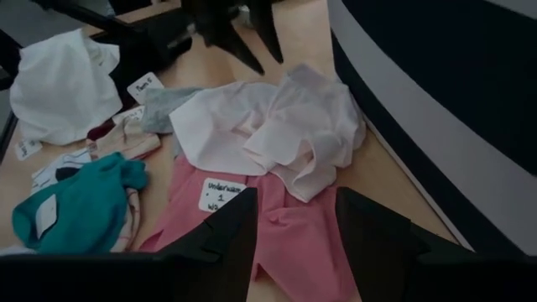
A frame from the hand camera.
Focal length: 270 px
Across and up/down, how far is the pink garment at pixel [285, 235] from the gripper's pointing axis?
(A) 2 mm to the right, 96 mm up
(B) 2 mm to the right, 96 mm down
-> B
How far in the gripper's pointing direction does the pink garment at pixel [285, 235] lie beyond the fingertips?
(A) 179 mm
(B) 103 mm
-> B
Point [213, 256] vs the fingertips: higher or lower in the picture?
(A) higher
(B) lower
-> B
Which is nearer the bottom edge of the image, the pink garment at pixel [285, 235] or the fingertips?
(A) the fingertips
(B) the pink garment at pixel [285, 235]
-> B
